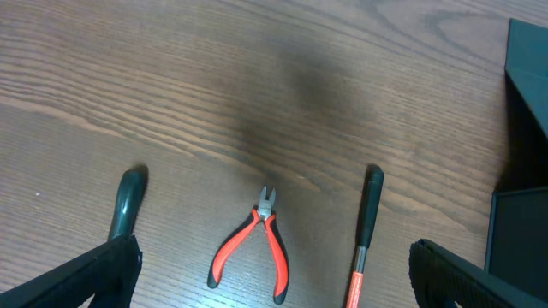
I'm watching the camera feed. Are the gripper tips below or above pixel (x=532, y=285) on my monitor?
above
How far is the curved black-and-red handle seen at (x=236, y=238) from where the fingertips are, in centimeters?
18.3 cm
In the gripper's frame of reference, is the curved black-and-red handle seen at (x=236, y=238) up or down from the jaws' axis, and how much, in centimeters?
down 11.8 cm
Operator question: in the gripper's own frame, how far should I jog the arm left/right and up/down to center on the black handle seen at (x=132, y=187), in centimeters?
left 13.8 cm; down 7.4 cm
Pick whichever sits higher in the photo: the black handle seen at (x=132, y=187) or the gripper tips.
the black handle seen at (x=132, y=187)
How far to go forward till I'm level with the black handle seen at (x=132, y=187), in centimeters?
15.4 cm
